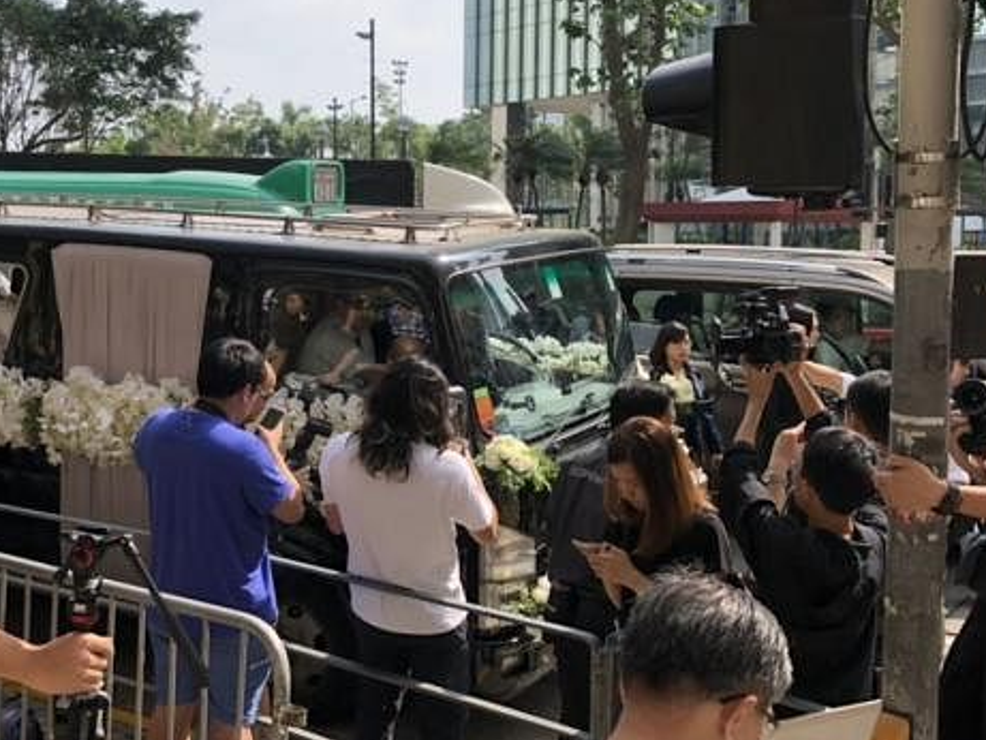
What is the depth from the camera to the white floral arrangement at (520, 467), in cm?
599.6
